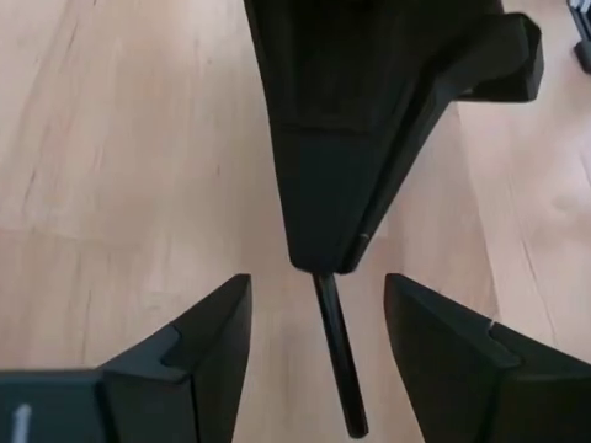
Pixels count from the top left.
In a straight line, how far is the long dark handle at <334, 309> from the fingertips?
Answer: approximately 11 millimetres
